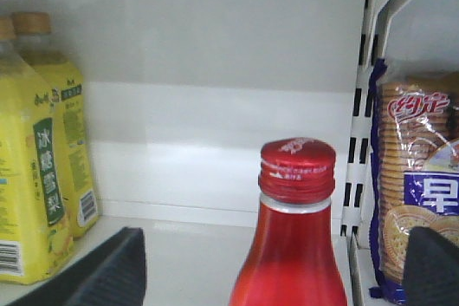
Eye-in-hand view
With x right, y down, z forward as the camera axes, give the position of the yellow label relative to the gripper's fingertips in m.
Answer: (-0.195, 0.039, 0.227)
